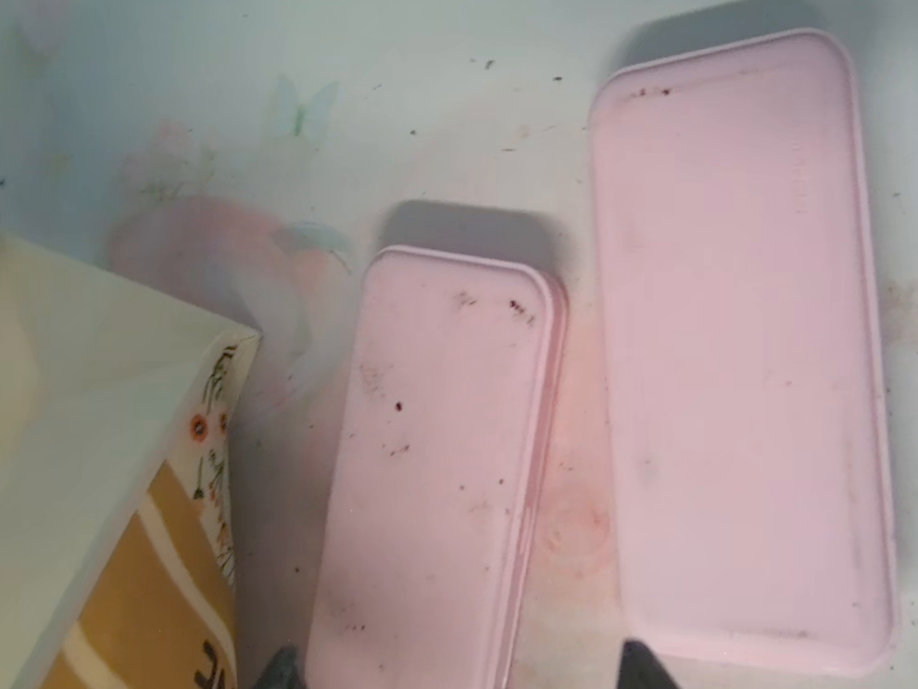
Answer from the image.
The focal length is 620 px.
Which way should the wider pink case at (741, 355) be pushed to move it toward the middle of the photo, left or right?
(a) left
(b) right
(a)
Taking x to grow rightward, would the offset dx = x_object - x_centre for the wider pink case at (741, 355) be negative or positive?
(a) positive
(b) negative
(a)
